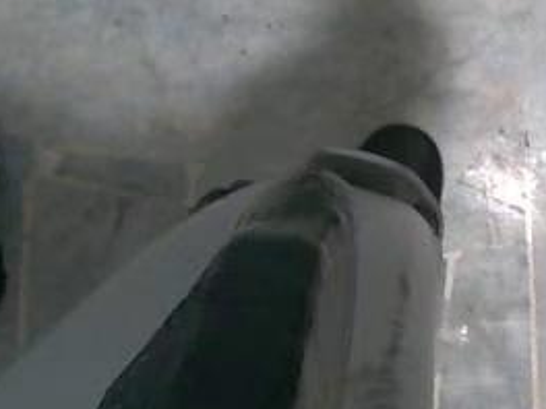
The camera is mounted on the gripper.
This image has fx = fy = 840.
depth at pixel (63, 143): 26.6in.
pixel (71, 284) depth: 27.1in.
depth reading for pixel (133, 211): 26.4in.
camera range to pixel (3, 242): 27.4in.
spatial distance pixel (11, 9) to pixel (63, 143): 4.3in.
